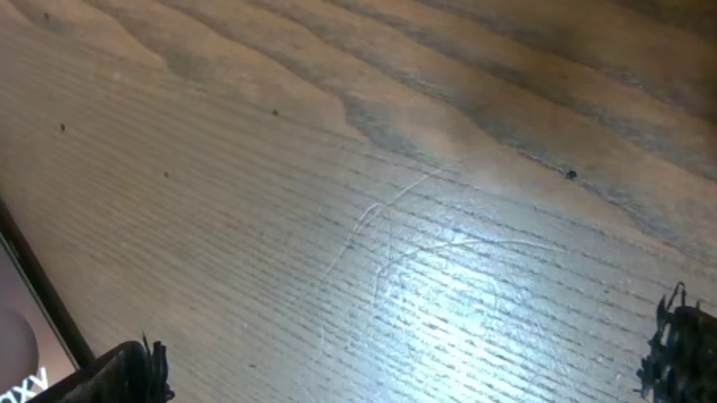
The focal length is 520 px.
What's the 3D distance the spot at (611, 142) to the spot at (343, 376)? 0.124m
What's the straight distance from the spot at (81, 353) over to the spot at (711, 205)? 0.275m
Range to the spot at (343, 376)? 0.193m
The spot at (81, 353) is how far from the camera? 0.264m
